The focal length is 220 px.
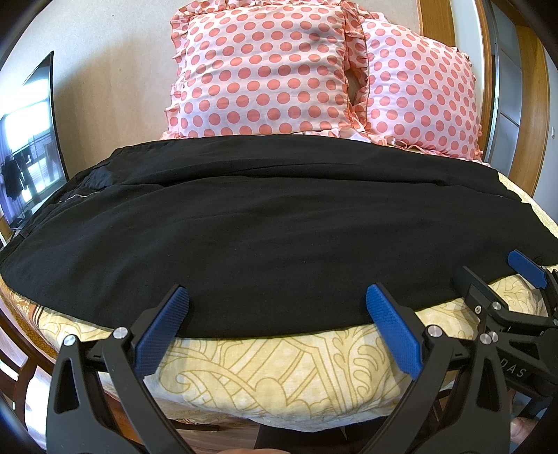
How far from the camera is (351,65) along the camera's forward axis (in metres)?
0.438

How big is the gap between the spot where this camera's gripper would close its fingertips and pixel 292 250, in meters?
0.026

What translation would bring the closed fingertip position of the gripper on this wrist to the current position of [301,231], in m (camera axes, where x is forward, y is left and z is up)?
(0.030, -0.018, 0.032)

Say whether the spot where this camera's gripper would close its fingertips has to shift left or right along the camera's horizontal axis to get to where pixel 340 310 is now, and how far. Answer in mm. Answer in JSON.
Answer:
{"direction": "right", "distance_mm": 34}

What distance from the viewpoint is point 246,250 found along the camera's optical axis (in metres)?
0.145

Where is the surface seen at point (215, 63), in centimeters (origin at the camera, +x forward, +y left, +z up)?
(38.3, 14.9, 39.0)

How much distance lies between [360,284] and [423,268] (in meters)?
0.051

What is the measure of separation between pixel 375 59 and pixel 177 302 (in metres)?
0.636

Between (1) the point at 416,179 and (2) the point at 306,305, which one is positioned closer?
(2) the point at 306,305

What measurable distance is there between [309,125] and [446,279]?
41.9cm

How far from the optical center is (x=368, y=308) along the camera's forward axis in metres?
0.105

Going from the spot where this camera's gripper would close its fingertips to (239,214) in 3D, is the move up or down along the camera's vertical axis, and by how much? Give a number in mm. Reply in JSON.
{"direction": "up", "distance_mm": 45}

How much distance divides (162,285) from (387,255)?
0.150 m

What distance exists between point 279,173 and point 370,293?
17.7 centimetres

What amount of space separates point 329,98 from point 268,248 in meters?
0.431

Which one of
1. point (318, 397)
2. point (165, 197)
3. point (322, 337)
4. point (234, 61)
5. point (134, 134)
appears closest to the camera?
point (318, 397)

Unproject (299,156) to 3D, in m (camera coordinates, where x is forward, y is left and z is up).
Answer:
(0.280, -0.030, 0.096)

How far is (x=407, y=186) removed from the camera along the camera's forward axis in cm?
23.2

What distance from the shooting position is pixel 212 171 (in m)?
0.239

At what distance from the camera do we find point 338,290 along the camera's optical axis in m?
0.117

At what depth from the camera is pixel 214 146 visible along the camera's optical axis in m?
0.344

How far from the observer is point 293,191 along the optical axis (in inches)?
8.54

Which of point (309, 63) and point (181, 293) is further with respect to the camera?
point (309, 63)

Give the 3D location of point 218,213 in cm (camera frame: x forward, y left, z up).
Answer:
(17.8, 5.0, 1.2)

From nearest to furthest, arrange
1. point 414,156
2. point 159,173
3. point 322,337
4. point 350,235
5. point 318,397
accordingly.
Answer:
point 318,397, point 322,337, point 350,235, point 159,173, point 414,156

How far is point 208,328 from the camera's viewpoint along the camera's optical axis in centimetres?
9.8

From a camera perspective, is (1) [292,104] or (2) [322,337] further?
(1) [292,104]
